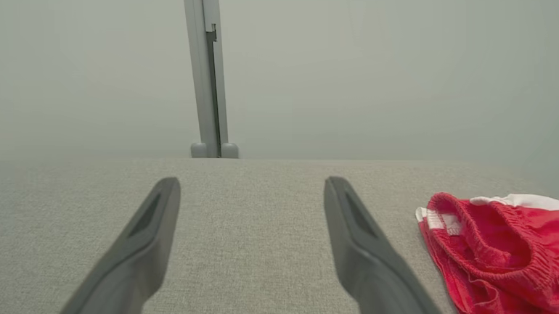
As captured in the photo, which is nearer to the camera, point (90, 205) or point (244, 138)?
point (90, 205)

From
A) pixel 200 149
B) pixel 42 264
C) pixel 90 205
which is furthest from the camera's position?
pixel 200 149

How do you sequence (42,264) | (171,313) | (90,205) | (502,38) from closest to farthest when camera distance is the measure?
(171,313), (42,264), (90,205), (502,38)

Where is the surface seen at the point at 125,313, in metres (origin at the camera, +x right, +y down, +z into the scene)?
(-0.029, 0.029, 0.064)

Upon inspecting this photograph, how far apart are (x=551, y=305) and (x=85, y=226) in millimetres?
391

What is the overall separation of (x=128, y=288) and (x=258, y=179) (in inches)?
14.94

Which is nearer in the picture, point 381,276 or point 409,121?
point 381,276

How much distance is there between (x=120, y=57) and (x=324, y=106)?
45.2 centimetres

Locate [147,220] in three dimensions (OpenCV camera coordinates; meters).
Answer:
(-0.032, 0.016, 0.085)

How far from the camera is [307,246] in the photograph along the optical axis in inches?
13.17

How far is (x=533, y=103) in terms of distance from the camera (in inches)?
30.35

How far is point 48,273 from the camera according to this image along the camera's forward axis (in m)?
0.291

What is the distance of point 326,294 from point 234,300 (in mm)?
73

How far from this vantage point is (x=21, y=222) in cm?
35.0

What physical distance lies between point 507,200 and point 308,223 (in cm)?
17.4

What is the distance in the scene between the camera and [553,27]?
69.7cm

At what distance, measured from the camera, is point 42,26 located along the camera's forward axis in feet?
2.316

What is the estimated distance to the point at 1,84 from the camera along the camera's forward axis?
0.765 metres

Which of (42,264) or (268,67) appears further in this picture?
(268,67)

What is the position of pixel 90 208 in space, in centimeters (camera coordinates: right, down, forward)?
(-20.9, 5.7, 37.7)

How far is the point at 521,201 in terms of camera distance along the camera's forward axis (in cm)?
33.0

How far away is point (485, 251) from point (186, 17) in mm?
646

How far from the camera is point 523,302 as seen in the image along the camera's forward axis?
10.63 inches
